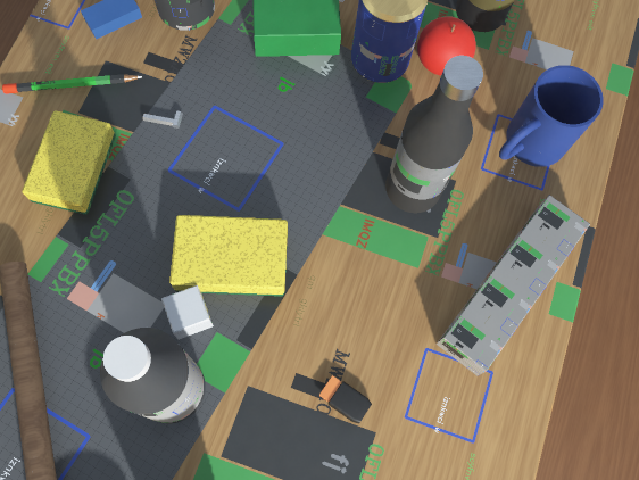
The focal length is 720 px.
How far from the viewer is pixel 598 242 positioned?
5.310 ft

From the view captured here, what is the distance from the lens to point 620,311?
1572mm

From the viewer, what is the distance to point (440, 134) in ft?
1.959

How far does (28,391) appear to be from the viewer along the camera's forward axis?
0.656 meters

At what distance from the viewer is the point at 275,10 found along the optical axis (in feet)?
2.531

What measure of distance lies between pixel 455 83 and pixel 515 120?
9.39 inches

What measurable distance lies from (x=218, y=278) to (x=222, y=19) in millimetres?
313

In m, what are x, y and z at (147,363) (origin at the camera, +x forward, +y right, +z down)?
(0.497, -0.119, 0.085)

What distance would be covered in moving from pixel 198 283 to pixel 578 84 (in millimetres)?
428

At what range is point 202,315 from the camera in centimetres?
67.3

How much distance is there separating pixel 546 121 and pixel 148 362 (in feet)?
1.432

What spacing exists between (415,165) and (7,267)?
39.9 centimetres

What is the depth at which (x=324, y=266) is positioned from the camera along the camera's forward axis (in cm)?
72.9

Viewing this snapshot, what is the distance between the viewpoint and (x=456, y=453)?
0.679 m

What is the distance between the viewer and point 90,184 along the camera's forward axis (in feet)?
2.371

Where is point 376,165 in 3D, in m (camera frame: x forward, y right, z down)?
(0.766, 0.062, -0.080)

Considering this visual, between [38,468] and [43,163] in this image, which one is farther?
[43,163]

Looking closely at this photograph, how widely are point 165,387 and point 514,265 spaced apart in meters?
0.357

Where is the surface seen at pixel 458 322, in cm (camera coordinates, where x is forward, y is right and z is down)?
(68.0, 13.2, 7.8)
